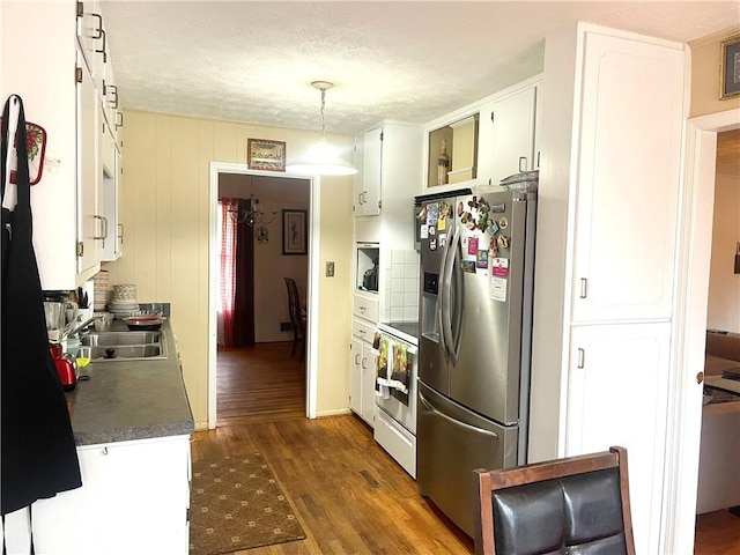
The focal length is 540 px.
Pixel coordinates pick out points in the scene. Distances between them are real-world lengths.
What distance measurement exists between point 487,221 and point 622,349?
0.79m

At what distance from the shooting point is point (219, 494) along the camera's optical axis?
3.08 metres

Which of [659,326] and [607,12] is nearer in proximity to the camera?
[607,12]

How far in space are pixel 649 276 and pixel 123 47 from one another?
2548 millimetres

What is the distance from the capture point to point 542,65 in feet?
8.32

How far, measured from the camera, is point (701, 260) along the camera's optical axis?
2.34 metres

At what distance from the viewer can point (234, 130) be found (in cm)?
403

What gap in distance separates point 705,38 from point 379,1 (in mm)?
1363

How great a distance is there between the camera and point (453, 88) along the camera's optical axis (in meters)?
2.98

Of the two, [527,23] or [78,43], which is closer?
[78,43]

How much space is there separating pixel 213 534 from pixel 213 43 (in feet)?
7.61

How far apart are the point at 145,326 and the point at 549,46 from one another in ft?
8.90

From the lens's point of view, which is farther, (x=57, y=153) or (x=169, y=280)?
(x=169, y=280)

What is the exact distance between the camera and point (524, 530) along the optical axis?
1.16m

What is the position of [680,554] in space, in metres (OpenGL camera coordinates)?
(1.39, -1.24, -2.40)

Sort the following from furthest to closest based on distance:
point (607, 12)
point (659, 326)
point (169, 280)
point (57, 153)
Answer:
point (169, 280) → point (659, 326) → point (607, 12) → point (57, 153)

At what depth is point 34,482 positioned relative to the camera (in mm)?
1403

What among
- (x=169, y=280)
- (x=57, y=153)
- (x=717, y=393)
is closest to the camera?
(x=57, y=153)

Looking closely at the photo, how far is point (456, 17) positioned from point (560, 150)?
0.66 m

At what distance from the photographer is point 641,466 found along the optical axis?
235 centimetres

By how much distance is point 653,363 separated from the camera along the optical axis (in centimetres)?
233

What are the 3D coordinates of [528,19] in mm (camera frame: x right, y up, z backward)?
(601, 977, -2029)

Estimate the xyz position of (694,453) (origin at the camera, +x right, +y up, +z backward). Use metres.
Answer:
(1.44, -0.78, -2.38)
